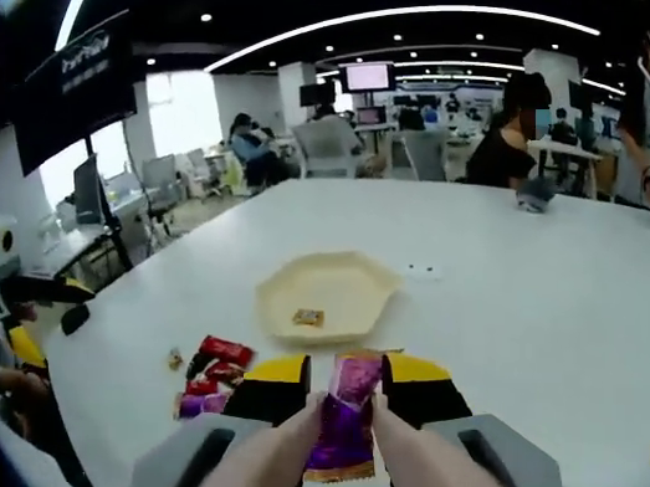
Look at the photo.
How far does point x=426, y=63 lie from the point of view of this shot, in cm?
Roughly 486.8 centimeters from the viewpoint.
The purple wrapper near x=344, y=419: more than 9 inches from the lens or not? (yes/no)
no
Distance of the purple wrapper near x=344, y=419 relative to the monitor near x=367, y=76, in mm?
Roughly 2980 millimeters in a straight line.
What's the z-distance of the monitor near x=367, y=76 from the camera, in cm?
The camera is 238.4 centimeters from the monitor near x=367, y=76.
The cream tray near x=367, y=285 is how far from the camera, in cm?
I'd say 42.3 centimeters.
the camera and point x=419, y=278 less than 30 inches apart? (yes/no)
yes
